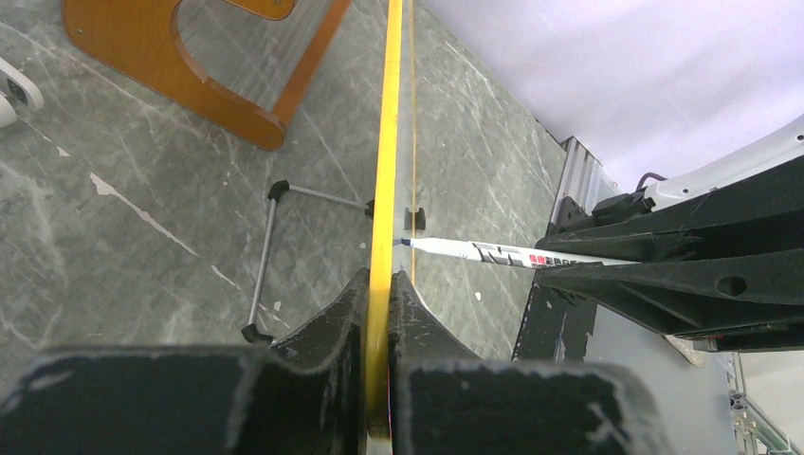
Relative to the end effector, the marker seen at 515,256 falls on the right.
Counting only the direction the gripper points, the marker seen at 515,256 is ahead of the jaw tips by 4.1cm.
